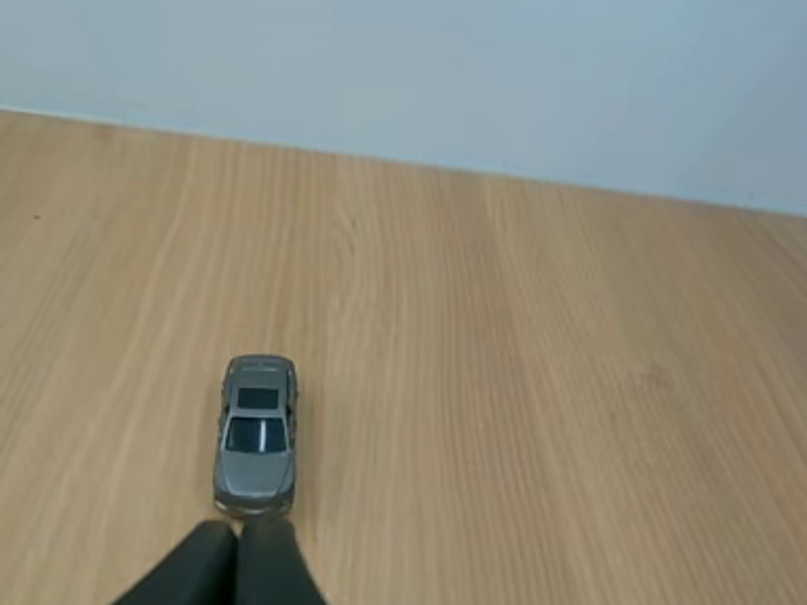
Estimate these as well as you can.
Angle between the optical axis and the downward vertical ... 53°
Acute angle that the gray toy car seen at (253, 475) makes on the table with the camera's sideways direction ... 83°
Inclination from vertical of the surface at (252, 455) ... 73°
